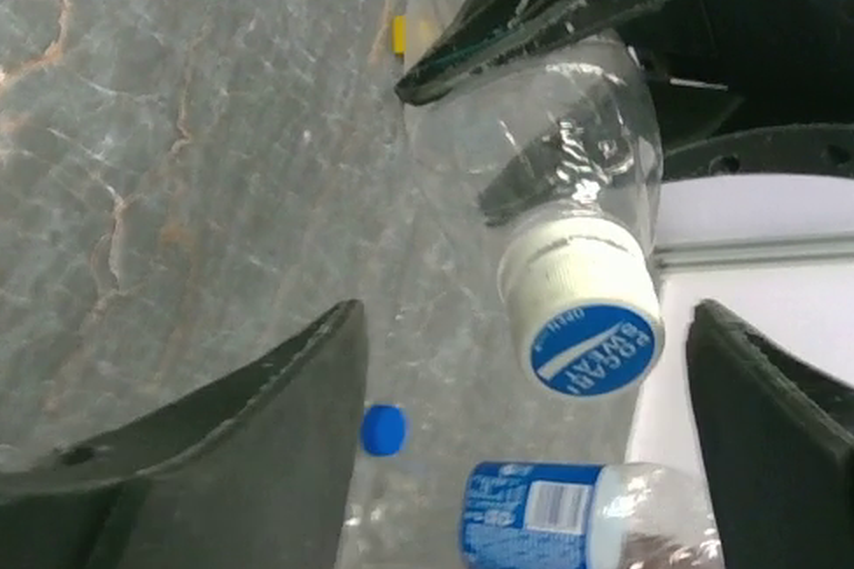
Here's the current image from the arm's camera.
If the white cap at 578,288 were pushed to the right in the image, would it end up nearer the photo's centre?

no

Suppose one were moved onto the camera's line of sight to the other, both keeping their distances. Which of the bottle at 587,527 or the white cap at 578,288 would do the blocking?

the white cap

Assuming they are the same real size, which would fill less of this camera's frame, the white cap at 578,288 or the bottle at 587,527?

the bottle

